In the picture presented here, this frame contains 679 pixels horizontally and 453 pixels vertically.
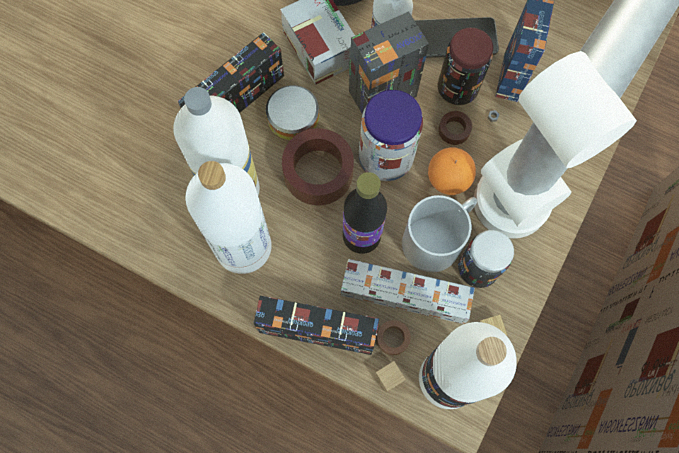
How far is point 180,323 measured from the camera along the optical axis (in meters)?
1.794

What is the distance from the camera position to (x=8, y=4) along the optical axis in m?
1.257

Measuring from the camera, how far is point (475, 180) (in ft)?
3.837

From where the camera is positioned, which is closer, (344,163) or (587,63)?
(587,63)

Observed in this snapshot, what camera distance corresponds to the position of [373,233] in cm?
103.5

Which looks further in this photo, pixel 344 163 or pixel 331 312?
pixel 344 163

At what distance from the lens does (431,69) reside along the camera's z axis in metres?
1.227

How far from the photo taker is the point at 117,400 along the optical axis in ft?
5.704

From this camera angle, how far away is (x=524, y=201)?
1027 millimetres

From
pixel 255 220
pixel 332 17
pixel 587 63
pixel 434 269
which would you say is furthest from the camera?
pixel 332 17

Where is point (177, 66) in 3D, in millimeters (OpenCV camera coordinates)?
(-271, -268, 1225)

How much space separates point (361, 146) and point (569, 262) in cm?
93.9

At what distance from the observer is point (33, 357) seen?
1.767 metres

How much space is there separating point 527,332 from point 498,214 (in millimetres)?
183

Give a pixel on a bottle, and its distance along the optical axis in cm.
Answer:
(212, 133), 90.2 cm

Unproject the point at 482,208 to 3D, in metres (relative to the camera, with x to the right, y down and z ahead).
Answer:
(0.219, -0.028, 1.119)

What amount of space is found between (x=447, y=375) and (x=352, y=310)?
284 mm

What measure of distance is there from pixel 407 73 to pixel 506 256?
31.6cm
